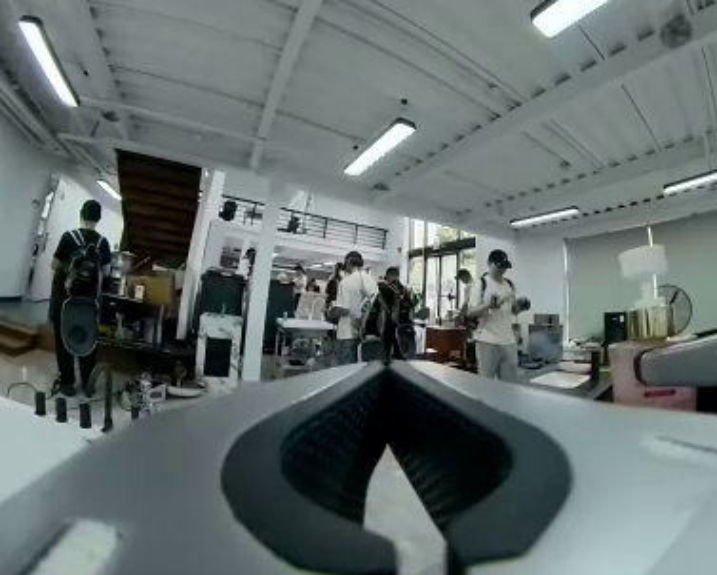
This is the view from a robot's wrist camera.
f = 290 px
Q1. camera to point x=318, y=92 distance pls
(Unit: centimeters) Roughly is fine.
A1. About 211 cm.

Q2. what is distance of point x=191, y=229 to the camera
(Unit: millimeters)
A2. About 4511 mm.

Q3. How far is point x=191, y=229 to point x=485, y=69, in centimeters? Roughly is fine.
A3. About 486 cm.

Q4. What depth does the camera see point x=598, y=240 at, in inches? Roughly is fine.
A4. About 172 in.

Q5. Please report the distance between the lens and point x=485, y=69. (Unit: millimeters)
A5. About 1576 mm.

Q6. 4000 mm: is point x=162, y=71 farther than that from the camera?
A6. No.

